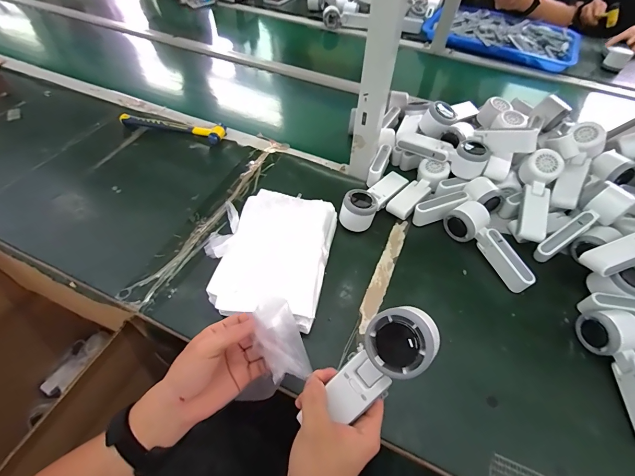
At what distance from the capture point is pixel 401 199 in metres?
0.593

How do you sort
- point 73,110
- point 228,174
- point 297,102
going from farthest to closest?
point 297,102, point 73,110, point 228,174

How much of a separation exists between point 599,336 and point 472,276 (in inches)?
6.87

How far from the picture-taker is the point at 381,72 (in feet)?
1.626

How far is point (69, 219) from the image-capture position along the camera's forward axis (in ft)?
1.972

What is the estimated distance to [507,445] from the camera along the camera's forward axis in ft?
1.323

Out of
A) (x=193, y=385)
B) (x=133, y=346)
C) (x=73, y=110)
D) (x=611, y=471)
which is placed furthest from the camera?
(x=73, y=110)

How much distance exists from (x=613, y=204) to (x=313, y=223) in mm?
479

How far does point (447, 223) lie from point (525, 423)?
0.308 metres

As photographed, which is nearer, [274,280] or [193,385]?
[193,385]

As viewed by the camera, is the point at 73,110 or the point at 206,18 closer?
the point at 73,110

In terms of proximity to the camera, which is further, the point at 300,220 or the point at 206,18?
the point at 206,18

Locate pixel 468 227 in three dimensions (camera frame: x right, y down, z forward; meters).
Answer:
(0.256, -0.017, 0.551)

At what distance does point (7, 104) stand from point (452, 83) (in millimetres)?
1487

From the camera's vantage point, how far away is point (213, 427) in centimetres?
53.9

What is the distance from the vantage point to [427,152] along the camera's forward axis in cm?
61.9

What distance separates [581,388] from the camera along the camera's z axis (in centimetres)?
44.0

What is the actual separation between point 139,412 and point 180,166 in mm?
470

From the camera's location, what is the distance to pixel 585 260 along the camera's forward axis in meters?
0.493

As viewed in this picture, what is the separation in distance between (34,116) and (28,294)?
0.425m

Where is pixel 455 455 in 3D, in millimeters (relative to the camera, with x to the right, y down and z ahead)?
(163, 257, 386)

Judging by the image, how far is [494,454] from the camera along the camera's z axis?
1.295 feet

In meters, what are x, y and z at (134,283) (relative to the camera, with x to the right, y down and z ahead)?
(-0.285, 0.071, 0.512)
